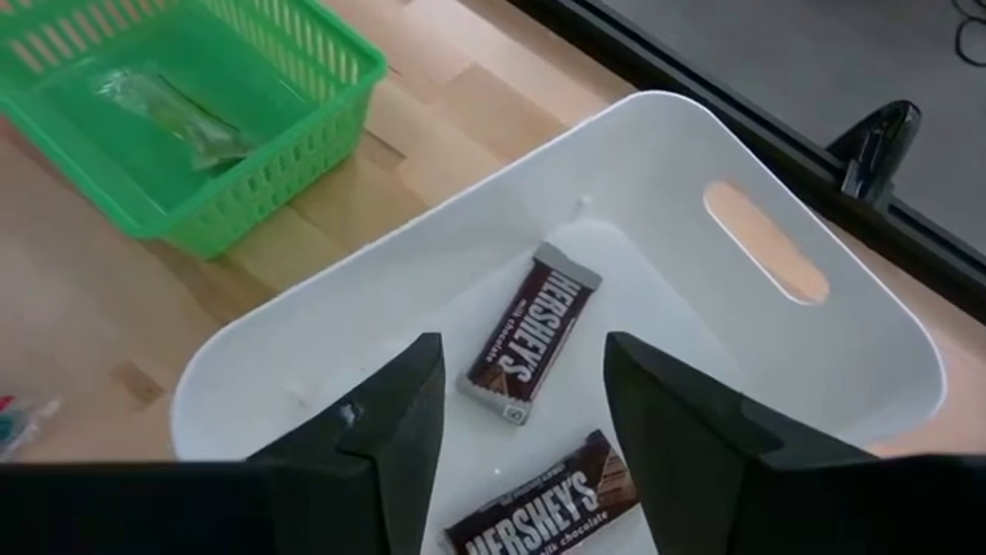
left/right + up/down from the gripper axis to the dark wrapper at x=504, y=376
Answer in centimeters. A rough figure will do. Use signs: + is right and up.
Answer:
(-1, -5)
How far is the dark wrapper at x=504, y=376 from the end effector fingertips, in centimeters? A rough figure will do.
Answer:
10
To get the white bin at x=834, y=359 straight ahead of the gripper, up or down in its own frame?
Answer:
down
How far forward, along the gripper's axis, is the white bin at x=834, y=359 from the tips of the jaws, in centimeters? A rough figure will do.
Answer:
6
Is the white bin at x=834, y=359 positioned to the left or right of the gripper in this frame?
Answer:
right
